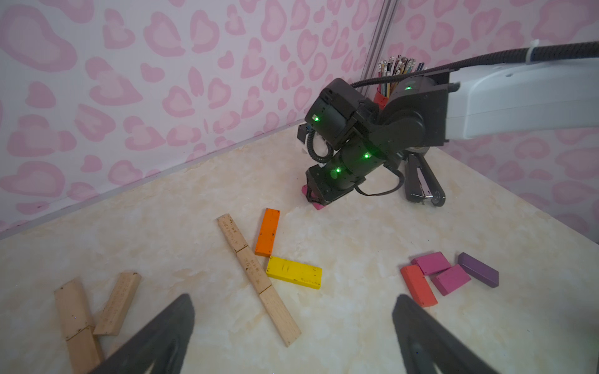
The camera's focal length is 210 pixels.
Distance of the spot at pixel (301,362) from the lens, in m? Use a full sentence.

Measured from the camera, the spot at pixel (301,362) is 0.282 metres away.

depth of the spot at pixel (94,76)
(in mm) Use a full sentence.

The spot at pixel (94,76) is at a depth of 338 millimetres.

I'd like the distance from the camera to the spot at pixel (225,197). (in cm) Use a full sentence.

The camera is separated from the spot at pixel (225,197) by 44.5 centimetres.

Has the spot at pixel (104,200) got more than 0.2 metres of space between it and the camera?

Yes.

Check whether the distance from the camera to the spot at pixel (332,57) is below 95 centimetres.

Yes.

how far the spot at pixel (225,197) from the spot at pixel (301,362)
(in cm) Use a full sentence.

Between the spot at pixel (225,197) and the spot at pixel (301,362), the distance is 30.1 centimetres.

